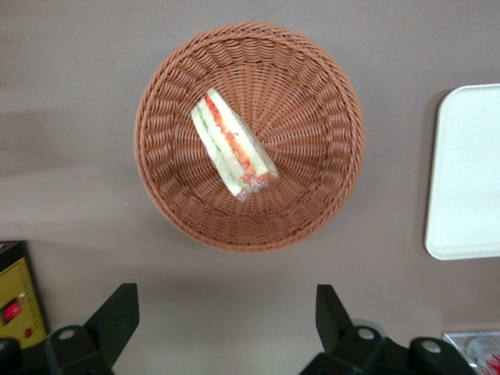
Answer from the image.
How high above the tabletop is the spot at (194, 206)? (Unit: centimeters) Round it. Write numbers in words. two centimetres
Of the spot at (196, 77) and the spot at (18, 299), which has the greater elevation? the spot at (18, 299)
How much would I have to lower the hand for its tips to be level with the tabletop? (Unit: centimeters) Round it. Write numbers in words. thirty centimetres
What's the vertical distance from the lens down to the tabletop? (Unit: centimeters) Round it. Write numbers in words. forty-four centimetres
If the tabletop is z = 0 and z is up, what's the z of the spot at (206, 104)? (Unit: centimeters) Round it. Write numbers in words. four centimetres
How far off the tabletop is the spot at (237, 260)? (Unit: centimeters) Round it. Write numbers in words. zero centimetres
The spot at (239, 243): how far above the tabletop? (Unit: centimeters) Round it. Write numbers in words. five centimetres
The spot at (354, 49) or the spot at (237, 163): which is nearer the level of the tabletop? the spot at (354, 49)
